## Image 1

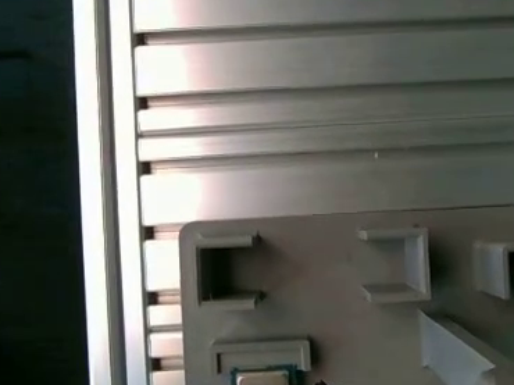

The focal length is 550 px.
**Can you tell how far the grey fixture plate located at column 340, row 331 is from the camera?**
roughly 32.5 cm

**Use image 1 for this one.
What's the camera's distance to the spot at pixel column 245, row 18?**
roughly 34.5 cm

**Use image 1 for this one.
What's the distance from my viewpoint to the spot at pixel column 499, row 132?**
roughly 32.9 cm

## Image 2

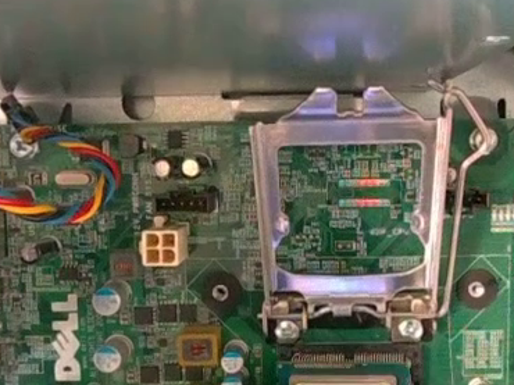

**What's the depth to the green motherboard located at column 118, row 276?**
roughly 16.5 cm

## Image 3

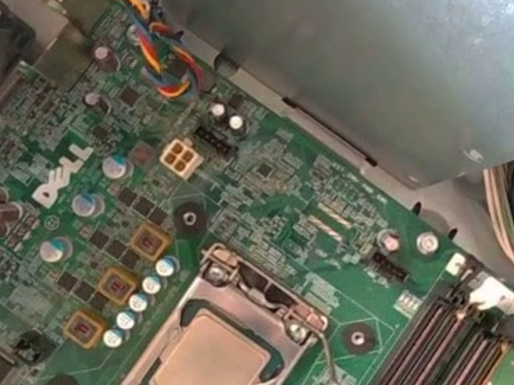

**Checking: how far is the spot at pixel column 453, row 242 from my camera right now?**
roughly 20.4 cm

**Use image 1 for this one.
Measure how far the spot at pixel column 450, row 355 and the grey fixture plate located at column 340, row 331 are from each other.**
roughly 7.5 cm

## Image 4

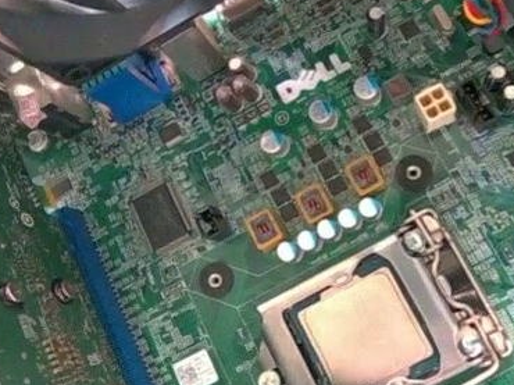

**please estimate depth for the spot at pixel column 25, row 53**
roughly 13.7 cm

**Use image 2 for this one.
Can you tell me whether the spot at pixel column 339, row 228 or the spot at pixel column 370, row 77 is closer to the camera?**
the spot at pixel column 370, row 77

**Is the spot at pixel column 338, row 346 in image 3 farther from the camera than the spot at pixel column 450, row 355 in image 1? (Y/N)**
N

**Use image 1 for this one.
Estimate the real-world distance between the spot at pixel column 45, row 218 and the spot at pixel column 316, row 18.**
roughly 103.1 cm

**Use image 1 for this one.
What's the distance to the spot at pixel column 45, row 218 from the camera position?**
roughly 123.2 cm

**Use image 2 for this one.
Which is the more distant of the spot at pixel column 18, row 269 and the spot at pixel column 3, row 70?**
the spot at pixel column 18, row 269

